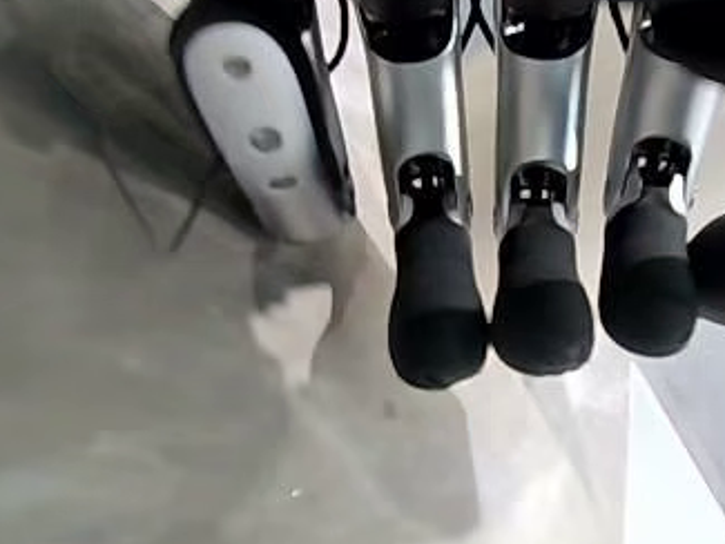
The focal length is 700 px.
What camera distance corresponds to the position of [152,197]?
0.144 meters

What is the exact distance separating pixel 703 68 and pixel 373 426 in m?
0.108

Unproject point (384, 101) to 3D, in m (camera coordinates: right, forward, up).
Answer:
(0.005, 0.137, 0.033)

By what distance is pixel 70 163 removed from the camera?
0.437 ft

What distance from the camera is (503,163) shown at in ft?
0.470

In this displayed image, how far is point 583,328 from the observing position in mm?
118

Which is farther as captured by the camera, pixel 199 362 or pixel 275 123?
pixel 199 362

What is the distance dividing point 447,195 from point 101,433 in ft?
0.245

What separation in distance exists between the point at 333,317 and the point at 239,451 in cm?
4.3

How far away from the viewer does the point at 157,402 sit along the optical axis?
0.393 feet

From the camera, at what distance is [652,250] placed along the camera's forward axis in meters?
0.113

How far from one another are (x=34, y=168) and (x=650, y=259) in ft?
0.340

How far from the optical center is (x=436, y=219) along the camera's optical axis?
0.454 feet

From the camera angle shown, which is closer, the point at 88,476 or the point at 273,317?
the point at 88,476

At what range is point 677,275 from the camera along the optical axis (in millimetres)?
109

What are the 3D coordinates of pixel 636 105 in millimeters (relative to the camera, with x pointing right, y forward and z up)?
(50, 121, 31)

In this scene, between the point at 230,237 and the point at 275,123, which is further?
the point at 230,237

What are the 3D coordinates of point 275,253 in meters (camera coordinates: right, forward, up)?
(-0.018, 0.159, 0.004)

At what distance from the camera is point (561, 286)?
0.121 metres

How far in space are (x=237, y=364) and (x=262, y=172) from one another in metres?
0.042
